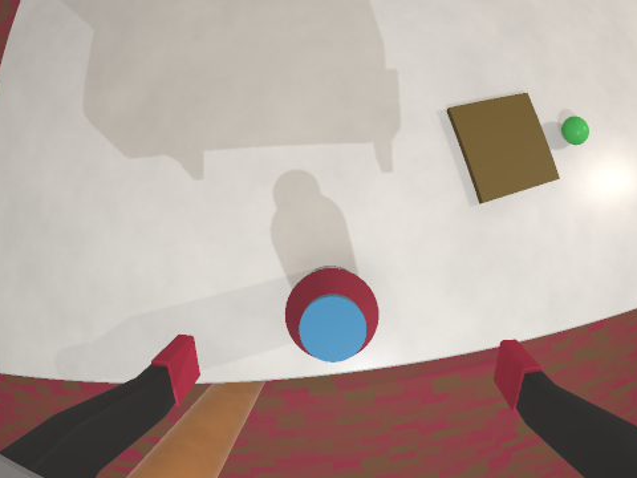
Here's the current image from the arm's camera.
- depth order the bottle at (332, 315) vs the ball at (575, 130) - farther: the ball
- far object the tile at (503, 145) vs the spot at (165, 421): the spot at (165, 421)
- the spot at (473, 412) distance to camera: 34 inches
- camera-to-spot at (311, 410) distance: 35 inches
